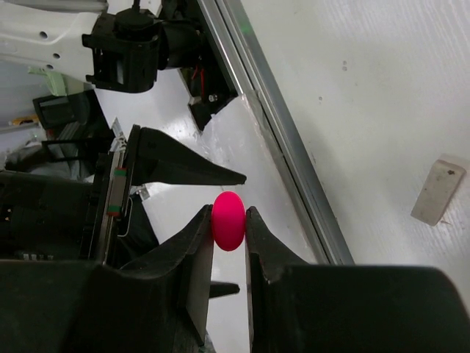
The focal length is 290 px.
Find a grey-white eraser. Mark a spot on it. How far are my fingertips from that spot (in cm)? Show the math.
Where the fingertips would meet: pixel (230, 211), depth ≈ 14.9 cm
Grey-white eraser: pixel (444, 176), depth ≈ 22.5 cm
Ahead = object depth − fingertip depth = 22.5 − 14.9 = 7.6 cm
Right of the fingertips ≈ 16.6 cm
Down from the fingertips ≈ -1.7 cm
Straight-line distance = √(ahead² + right² + down²) = √(7.6² + 16.6² + (-1.7)²) = 18.3 cm
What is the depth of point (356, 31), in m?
0.250
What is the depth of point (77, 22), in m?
0.307
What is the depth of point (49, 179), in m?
0.189
